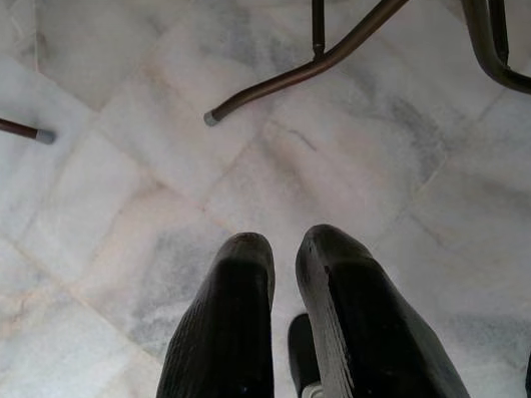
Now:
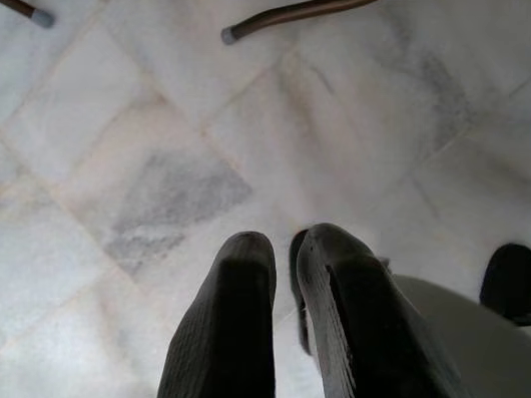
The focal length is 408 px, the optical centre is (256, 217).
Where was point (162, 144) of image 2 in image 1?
[168, 227]
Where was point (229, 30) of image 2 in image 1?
[211, 114]
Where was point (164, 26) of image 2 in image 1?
[153, 121]
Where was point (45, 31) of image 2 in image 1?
[49, 147]
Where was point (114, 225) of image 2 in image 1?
[134, 311]
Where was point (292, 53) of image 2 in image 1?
[271, 122]
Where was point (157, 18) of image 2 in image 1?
[146, 116]
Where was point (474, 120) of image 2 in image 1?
[452, 148]
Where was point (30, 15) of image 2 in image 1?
[34, 136]
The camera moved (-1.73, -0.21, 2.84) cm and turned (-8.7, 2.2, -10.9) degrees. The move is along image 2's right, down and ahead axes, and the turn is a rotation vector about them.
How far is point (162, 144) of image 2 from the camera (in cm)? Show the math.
Same point in image 1: (168, 227)
Lens distortion: small
Without the rotation = (168, 227) rotated by (8.7, -2.2, 10.9) degrees = (156, 146)
Parallax in x = 156 − 162 = -6 px, too small to triangulate
Estimated depth ≈ 67.3 cm
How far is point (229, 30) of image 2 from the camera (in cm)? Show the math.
Same point in image 1: (211, 114)
Lens distortion: small
Without the rotation = (211, 114) rotated by (8.7, -2.2, 10.9) degrees = (220, 36)
Parallax in x = 220 − 229 = -9 px, too small to triangulate
Estimated depth ≈ 63.6 cm
